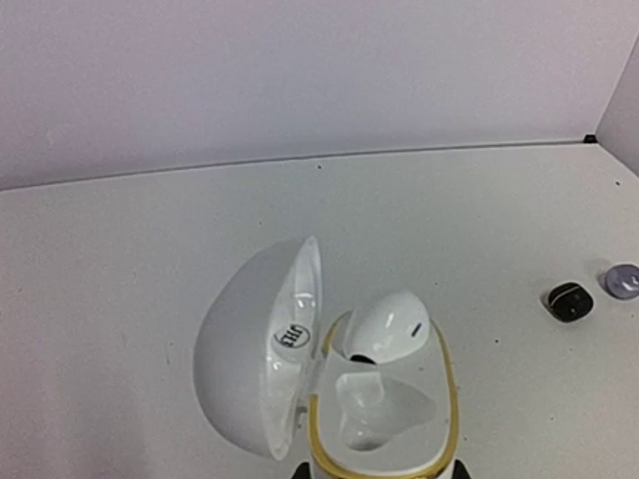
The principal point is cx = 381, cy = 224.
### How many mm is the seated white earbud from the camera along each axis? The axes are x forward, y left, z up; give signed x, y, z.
(86, -1, -18)

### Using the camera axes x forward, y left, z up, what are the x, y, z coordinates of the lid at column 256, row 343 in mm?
(80, 21, -20)

